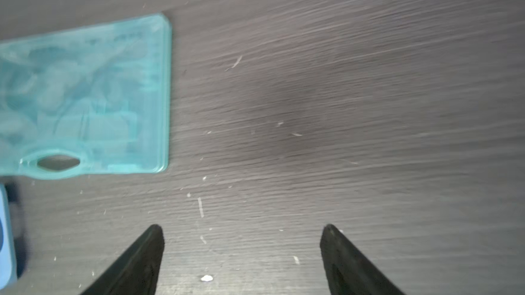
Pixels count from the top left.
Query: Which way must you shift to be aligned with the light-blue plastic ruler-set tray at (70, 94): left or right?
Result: Left.
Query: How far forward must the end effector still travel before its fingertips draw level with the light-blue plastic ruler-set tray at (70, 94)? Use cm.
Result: 16.9 centimetres.
